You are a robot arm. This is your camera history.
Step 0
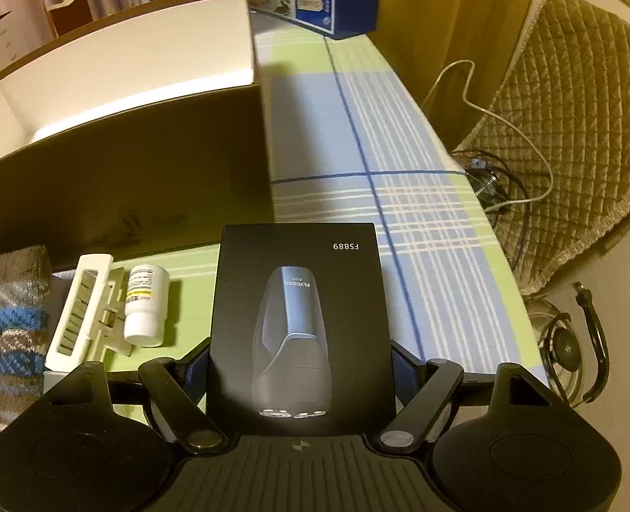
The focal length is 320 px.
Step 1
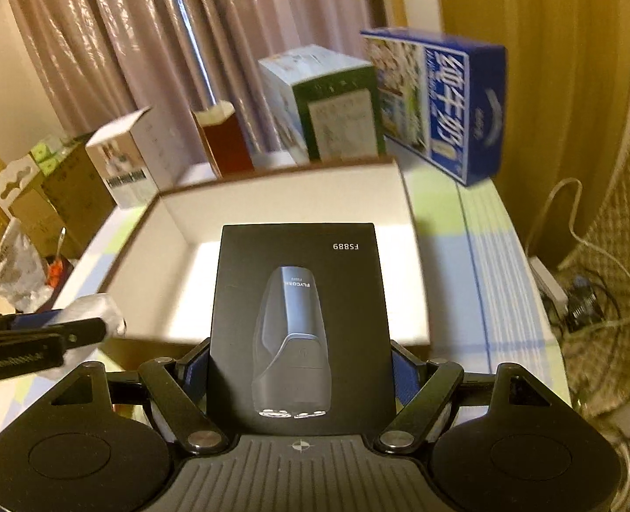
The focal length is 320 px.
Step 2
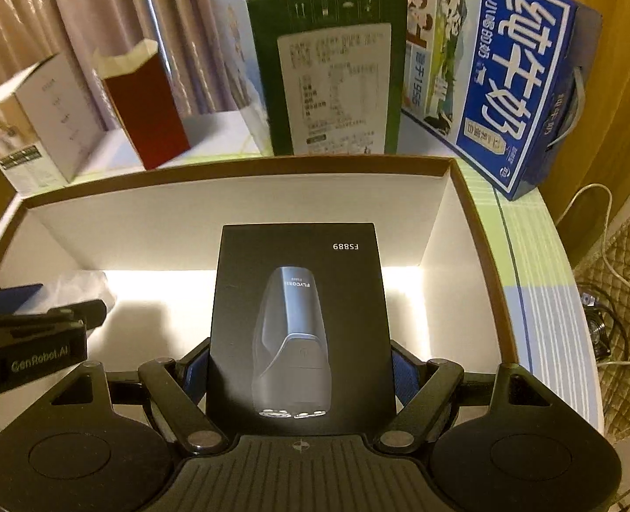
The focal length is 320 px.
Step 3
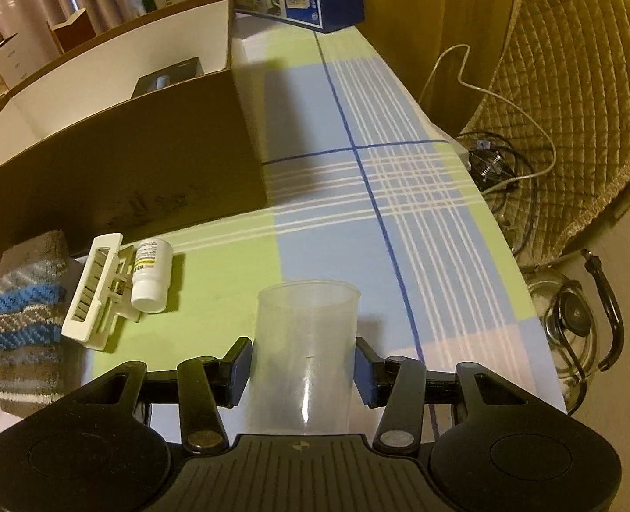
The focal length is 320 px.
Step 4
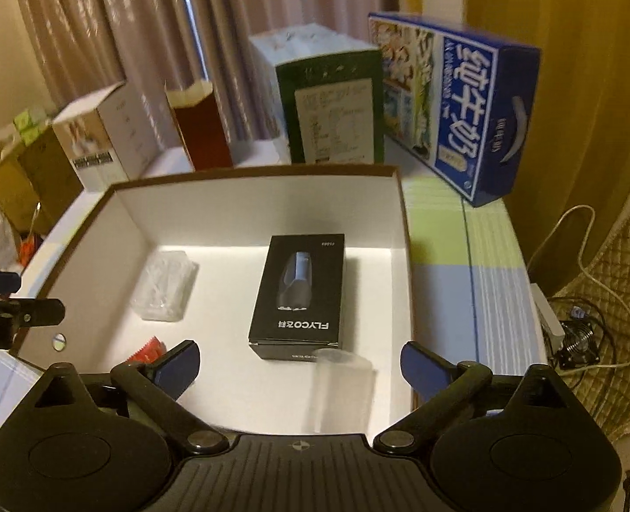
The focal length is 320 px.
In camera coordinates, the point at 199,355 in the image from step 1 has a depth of 4.4 inches.
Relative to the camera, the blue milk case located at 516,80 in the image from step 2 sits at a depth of 8.8 inches.
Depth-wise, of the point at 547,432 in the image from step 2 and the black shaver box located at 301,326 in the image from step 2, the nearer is the point at 547,432 in the image from step 2.
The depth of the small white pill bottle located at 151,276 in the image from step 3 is 7.7 inches.
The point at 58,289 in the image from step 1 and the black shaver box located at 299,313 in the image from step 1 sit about 46.0 inches from each other.
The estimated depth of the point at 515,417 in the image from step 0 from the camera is 2.2 inches.
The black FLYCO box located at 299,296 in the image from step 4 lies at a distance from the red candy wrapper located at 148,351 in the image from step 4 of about 6.7 inches.
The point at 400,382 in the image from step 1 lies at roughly 4.3 inches from the camera.
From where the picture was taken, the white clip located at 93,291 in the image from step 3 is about 7.6 inches away.
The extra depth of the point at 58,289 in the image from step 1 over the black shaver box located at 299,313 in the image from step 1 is 29.9 inches.
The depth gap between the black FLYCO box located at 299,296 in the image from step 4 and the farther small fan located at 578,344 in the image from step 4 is 9.3 inches.
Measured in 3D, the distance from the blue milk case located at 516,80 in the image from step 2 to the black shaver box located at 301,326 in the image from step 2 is 11.2 inches.
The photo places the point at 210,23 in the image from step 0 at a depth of 10.7 inches.
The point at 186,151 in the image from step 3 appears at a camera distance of 7.2 inches.
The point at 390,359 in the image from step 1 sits 4.6 inches from the camera.
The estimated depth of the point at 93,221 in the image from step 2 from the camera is 8.7 inches.
